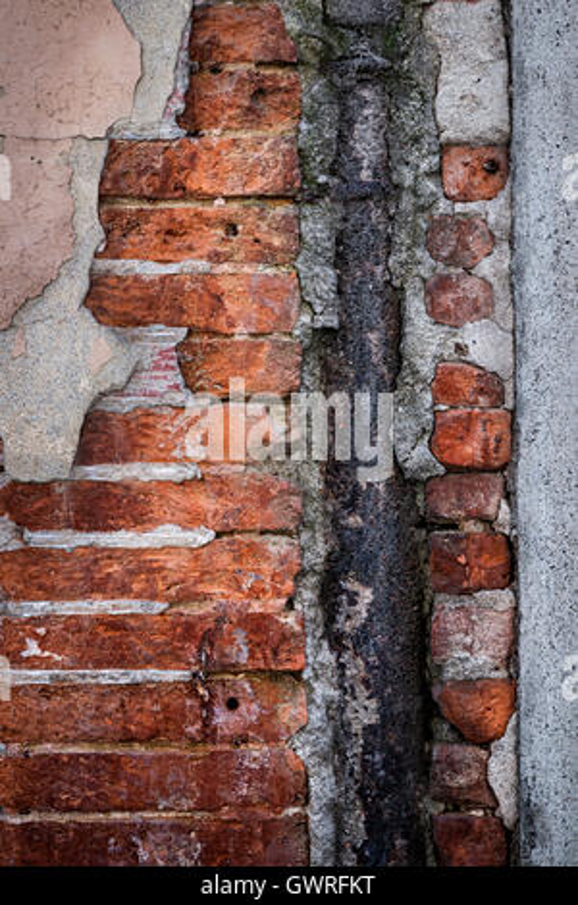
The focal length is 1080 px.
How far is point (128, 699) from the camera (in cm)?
111.9
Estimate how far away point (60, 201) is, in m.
1.09
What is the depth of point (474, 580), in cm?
112.9
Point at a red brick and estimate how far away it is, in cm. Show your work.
Location: (197, 301)
Edge pixels: (87, 299), (297, 303)
Apparent size = √((297 − 87)² + (303 − 299)²) = 210 px
Physical size ≈ 21.5 cm
Depth = focal length × physical size ÷ apparent size = 1080 × 21.5 ÷ 210 = 110.6 cm
